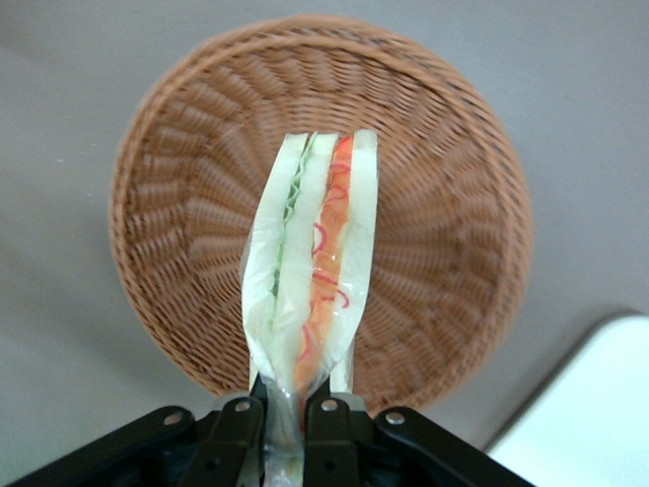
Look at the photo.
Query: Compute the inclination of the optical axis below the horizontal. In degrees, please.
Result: 72
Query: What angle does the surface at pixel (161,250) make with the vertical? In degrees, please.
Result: 29
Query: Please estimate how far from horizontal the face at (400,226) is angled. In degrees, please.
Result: 2
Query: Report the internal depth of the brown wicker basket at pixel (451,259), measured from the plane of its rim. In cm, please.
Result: 4.5
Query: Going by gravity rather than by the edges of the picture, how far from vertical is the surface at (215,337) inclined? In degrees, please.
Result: 30
